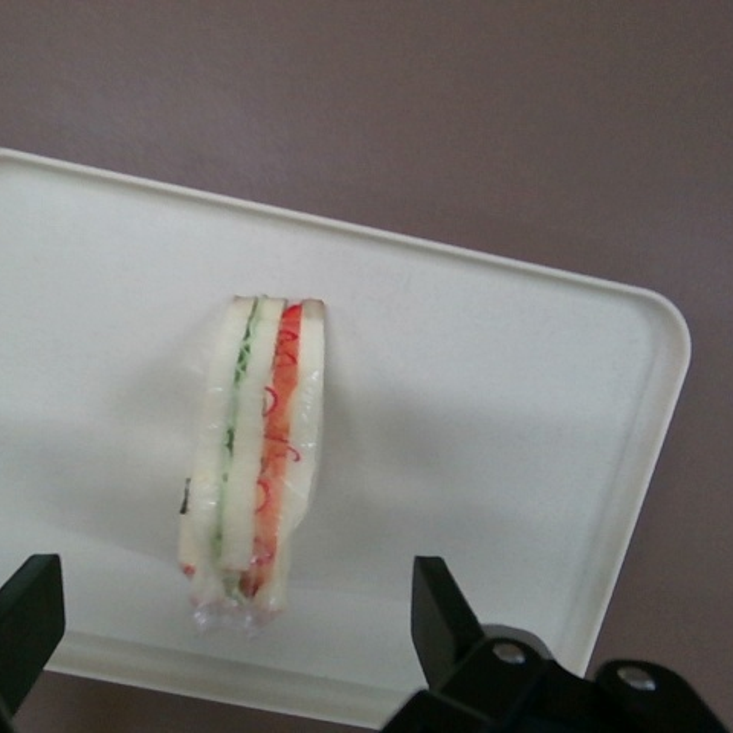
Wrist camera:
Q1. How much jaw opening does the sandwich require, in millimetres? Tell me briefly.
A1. About 49 mm.

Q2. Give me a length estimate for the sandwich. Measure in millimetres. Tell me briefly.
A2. About 132 mm.

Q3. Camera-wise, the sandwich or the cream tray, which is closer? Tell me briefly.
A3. the sandwich

